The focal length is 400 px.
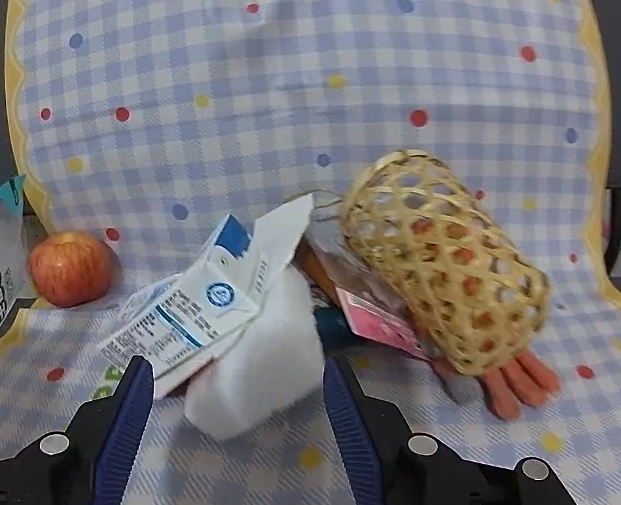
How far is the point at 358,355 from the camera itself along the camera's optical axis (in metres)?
0.258

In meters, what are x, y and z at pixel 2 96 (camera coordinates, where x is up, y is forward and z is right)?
(0.160, 0.288, -0.291)

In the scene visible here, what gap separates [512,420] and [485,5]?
324 mm

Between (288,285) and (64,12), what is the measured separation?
1.051 ft

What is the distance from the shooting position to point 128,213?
349 mm

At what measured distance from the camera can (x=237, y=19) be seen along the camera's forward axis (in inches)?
11.04

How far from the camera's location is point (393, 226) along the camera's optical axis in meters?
0.235

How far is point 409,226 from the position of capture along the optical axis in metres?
0.226

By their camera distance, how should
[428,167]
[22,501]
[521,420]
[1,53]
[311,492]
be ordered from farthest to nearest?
1. [1,53]
2. [428,167]
3. [521,420]
4. [311,492]
5. [22,501]

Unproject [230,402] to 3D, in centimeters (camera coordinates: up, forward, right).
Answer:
(-7.3, 18.5, -3.7)

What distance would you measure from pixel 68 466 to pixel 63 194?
34.8 centimetres

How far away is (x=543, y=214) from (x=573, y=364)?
158 mm

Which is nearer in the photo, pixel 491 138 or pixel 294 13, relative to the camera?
pixel 294 13

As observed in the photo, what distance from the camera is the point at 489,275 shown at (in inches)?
7.24

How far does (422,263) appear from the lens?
0.696ft

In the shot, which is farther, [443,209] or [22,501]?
[443,209]

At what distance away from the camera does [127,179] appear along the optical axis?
0.329 m

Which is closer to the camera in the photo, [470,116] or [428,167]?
[428,167]

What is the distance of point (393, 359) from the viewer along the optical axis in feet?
0.839

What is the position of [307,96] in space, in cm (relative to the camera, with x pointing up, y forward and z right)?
(12.7, 31.3, 0.1)

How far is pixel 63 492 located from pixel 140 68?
31.9 cm

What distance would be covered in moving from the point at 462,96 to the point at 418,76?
4.2 centimetres

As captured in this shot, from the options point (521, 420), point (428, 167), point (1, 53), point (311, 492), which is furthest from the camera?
point (1, 53)
